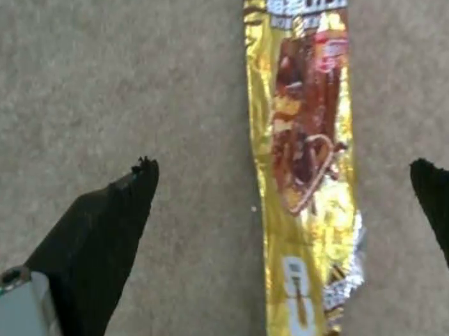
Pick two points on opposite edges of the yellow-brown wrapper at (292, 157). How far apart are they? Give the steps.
Real size ≈ 6.4 cm
Endpoints: (254, 160), (353, 153)
Apparent size = √((353 - 254)² + (160 - 153)²) = 99 px
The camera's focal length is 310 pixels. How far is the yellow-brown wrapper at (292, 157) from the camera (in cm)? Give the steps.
Distance from the camera = focal length × real size / apparent size = 310 × 6.4 / 99 = 20.0 cm
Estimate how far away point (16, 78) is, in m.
0.18
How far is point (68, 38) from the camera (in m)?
0.19
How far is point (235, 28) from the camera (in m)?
0.21
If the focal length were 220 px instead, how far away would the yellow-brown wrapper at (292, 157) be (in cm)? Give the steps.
Distance from the camera = focal length × real size / apparent size = 220 × 6.4 / 99 = 14.2 cm
